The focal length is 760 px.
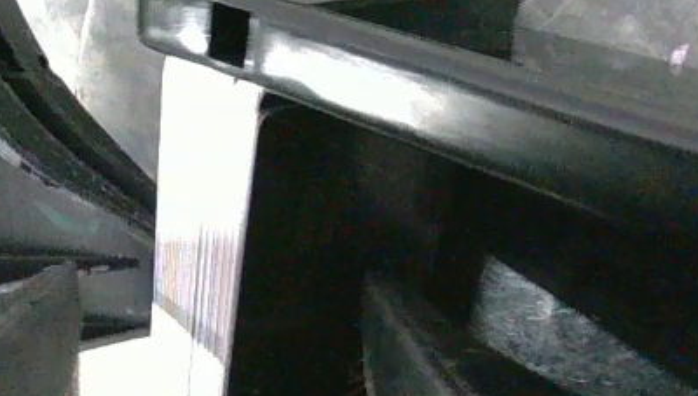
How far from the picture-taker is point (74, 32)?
0.231 meters

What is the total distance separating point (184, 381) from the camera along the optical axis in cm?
13.6

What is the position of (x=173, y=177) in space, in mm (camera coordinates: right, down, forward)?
(-29, -3, 122)

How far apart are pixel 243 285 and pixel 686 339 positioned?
83 millimetres

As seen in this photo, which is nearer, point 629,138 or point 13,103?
point 629,138

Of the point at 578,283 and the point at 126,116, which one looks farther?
the point at 126,116

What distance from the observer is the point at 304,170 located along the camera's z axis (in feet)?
0.386

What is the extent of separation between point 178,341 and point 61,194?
2.29 inches

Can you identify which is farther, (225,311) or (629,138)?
(225,311)

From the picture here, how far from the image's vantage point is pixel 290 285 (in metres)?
0.129

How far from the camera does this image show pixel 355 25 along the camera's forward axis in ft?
0.296

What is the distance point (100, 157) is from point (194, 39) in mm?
94

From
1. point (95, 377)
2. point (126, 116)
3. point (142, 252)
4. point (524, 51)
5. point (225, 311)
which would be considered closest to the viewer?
point (225, 311)

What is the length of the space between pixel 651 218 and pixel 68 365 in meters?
0.099

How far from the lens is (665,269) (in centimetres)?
14.6

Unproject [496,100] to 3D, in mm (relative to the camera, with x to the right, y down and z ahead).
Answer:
(15, -10, 81)

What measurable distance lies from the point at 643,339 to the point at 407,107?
0.089 metres

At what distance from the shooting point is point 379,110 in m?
0.089

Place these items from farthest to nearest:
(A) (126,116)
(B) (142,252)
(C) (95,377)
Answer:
(C) (95,377) → (A) (126,116) → (B) (142,252)

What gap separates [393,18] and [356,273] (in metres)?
0.049

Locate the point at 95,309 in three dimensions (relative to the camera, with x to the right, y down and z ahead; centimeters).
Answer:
(-6.6, 2.9, 18.9)

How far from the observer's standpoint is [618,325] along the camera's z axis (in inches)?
6.04

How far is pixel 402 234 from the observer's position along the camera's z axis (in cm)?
15.0
